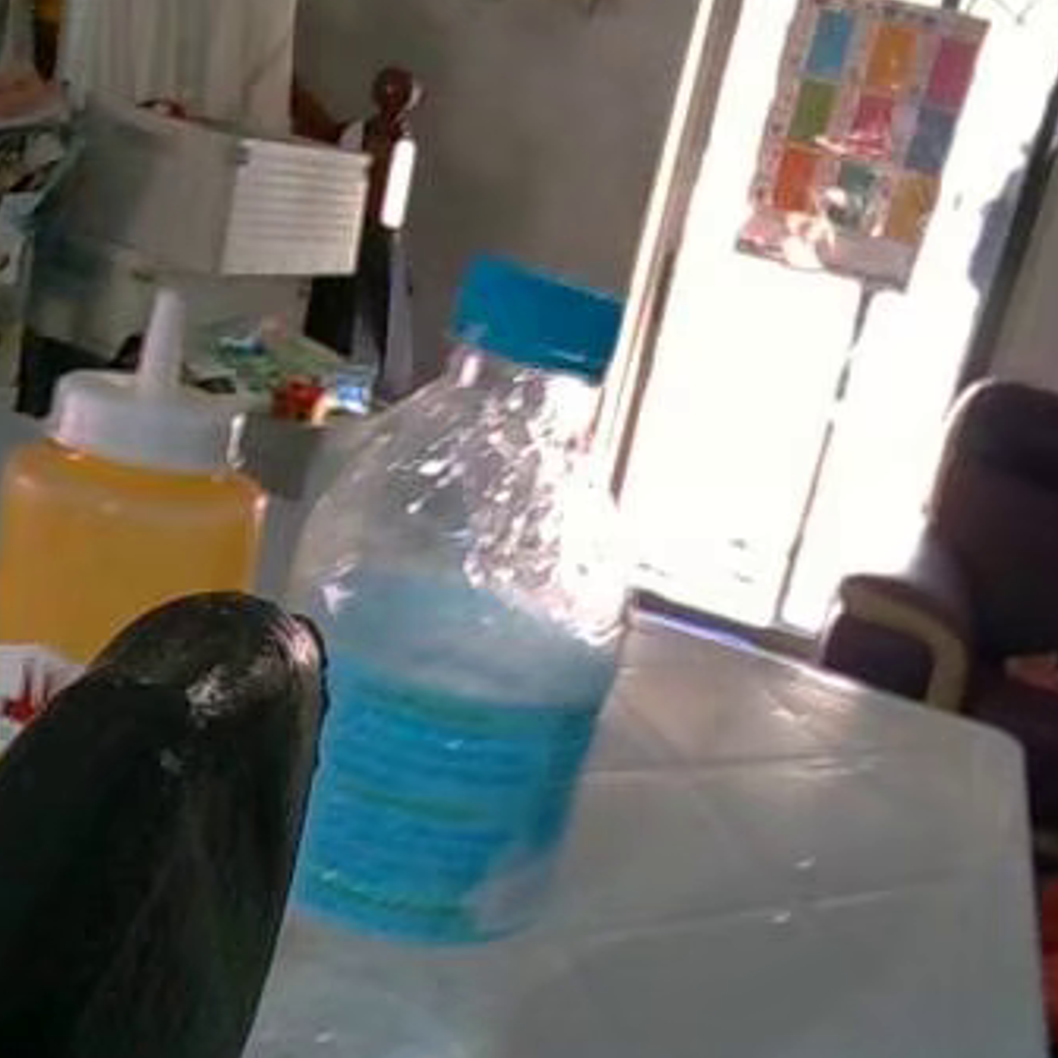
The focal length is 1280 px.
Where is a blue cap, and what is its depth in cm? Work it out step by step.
Position in the image: (530, 319)
Edges: (460, 292), (614, 348)
Apparent span = √((614 − 460)² + (348 − 292)²) = 164 px
Physical span ≈ 3.0 cm
Depth = focal length × physical span / apparent span = 1280 × 3.0 / 164 = 23.4 cm
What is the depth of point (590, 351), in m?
0.237
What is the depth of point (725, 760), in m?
0.567
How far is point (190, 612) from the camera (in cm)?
8.8
